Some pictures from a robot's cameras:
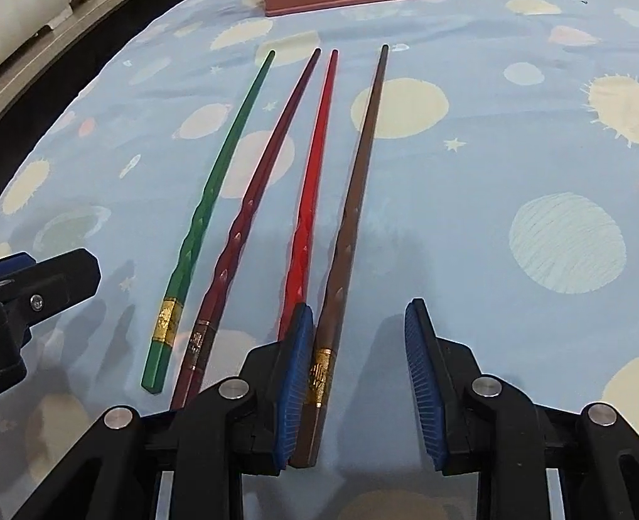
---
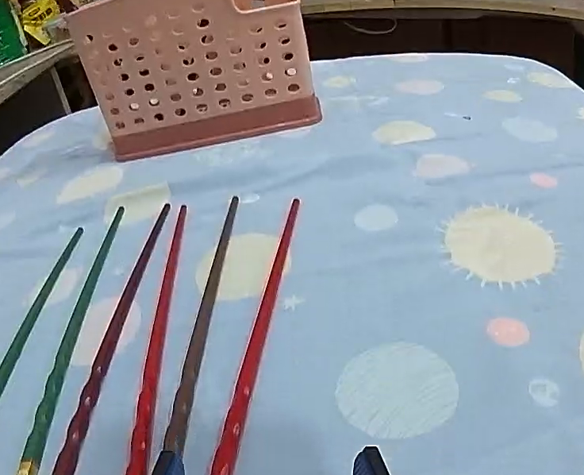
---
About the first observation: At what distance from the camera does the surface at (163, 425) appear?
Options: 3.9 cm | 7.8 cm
7.8 cm

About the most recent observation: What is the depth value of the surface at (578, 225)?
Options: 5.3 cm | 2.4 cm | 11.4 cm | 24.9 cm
24.9 cm

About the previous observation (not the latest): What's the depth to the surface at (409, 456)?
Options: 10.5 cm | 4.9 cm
10.5 cm

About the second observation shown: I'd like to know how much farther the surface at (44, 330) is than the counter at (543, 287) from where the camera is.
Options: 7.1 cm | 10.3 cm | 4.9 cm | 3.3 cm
3.3 cm

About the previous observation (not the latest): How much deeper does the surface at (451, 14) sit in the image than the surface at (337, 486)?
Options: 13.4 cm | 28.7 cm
13.4 cm

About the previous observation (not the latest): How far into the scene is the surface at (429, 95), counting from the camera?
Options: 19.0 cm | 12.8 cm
19.0 cm

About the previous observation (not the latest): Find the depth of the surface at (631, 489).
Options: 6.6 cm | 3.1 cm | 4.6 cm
4.6 cm

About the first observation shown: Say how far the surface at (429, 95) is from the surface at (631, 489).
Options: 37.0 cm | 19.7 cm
19.7 cm

